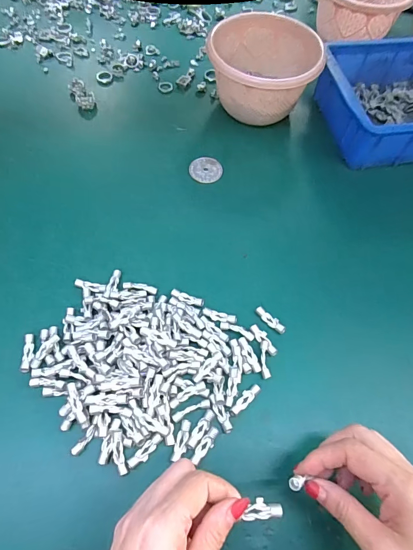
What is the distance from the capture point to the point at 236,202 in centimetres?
44.6

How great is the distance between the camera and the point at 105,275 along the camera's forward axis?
0.386 metres

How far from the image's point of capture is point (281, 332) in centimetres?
36.1

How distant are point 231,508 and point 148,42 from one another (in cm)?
65.0

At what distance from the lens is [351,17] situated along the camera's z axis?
0.535 metres

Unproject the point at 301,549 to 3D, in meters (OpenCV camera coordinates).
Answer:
(0.074, 0.215, 0.280)

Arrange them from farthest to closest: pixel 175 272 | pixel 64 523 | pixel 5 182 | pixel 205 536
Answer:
pixel 5 182, pixel 175 272, pixel 64 523, pixel 205 536

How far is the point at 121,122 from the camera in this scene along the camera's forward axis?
49.8cm

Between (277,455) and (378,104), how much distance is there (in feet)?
1.626

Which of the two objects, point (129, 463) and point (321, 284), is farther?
point (321, 284)

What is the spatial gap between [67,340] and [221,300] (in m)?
0.158

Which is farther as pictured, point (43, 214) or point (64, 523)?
point (43, 214)

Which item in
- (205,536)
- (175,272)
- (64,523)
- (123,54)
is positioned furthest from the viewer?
(123,54)

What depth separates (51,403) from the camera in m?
0.320

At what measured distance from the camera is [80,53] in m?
0.563

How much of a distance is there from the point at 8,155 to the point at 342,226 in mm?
434

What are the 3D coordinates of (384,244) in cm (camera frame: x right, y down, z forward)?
(21.6, -3.8, 43.5)

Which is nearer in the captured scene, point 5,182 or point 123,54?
point 5,182

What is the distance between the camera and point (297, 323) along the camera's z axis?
37.3 cm

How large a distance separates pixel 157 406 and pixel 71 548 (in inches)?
4.66

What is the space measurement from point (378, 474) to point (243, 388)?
12.8 cm

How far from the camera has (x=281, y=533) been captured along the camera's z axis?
28.6 centimetres

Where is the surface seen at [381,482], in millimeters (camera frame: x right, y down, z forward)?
(114, 135, 233)
